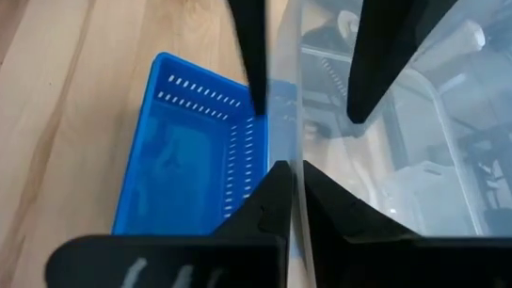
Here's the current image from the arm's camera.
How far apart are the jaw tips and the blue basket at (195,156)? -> Distance is 20.5 cm.
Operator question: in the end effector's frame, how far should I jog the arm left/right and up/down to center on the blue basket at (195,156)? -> The gripper should go 7.6 cm to the left and 8.3 cm down.
